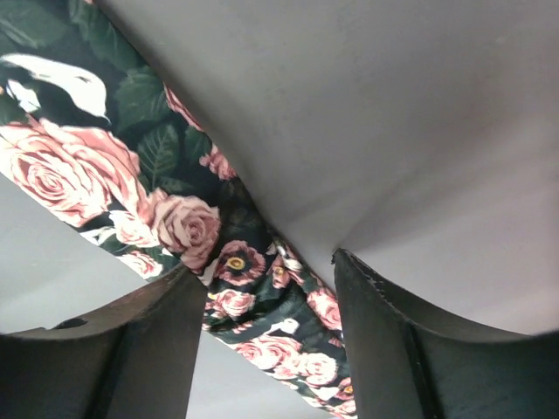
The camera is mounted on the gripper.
sensor-to-point at (153, 285) distance: 102 millimeters
the point at (231, 346) camera depth: 172 millimeters
the point at (483, 196) z-depth: 135 millimeters
greater camera distance (the point at (507, 164), the point at (2, 126)): the point at (507, 164)
